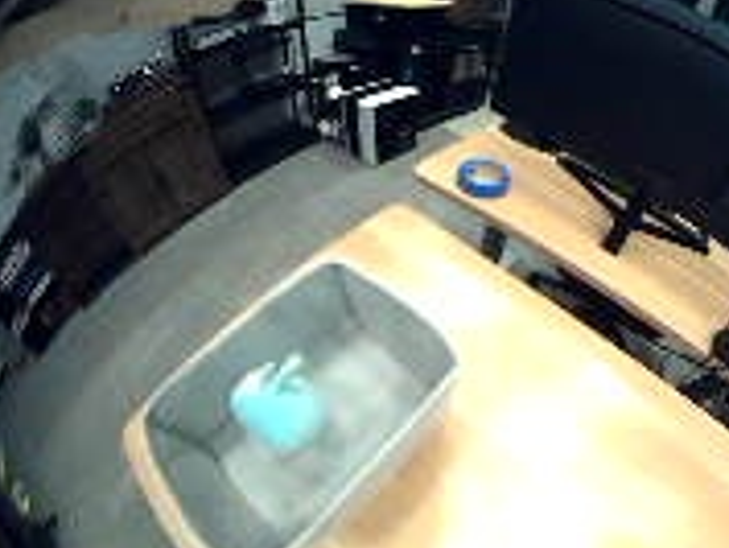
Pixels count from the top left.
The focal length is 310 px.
Calculate the distance from the spot at pixel (475, 10) to the spot at pixel (422, 290). Answer in m. Answer: 2.79 metres
Calculate the distance from the spot at pixel (380, 22) to the spot at pixel (722, 249). Answer in m. Answer: 2.58 metres
Calculate the distance from the spot at pixel (290, 208) to the spot at pixel (492, 463). Answer in m. Answer: 1.96 metres
